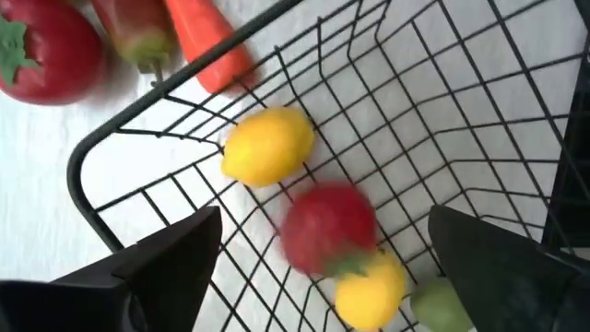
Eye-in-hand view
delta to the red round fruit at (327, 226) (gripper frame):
0.7 centimeters right / 3.5 centimeters down / 5.4 centimeters forward.
